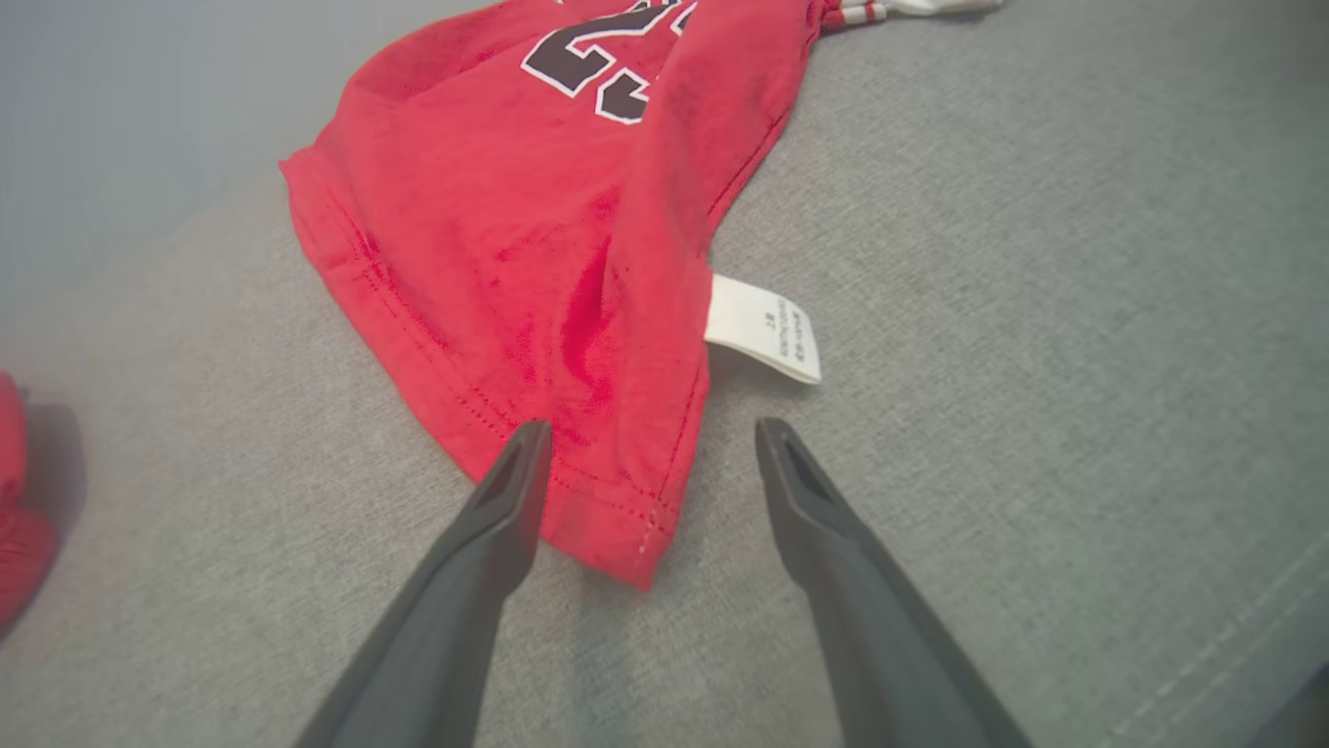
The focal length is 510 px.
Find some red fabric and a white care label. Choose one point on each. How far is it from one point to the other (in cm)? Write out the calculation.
Red fabric: pixel (505, 214), depth ≈ 18.3 cm
White care label: pixel (759, 323), depth ≈ 12.7 cm
Difference across the image ≈ 9.4 cm
Depth difference = 18.3 − 12.7 = 5.6 cm
Straight-line distance = √(difference across the image² + depth difference²) = √(9.4² + 5.6²) = 10.9 cm
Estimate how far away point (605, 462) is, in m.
0.13
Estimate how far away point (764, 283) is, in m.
0.15
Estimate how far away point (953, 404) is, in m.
0.12
